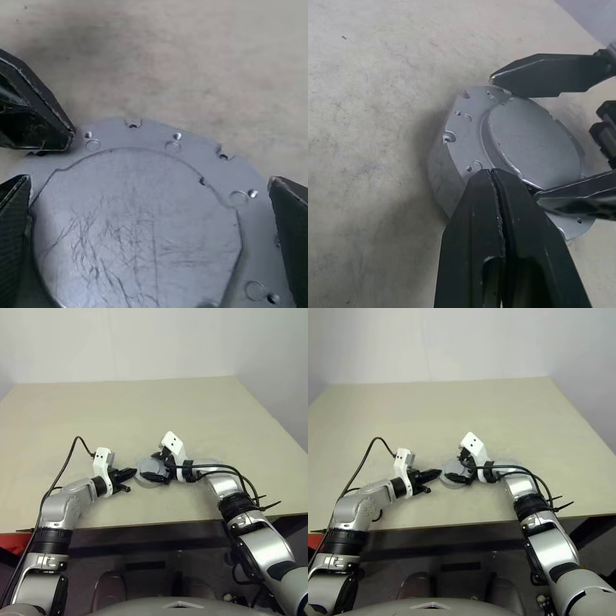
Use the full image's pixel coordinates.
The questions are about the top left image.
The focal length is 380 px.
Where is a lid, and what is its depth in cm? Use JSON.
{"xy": [138, 234], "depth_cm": 9.6}
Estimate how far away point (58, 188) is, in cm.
10.6
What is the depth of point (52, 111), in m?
0.122
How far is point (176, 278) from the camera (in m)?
0.088
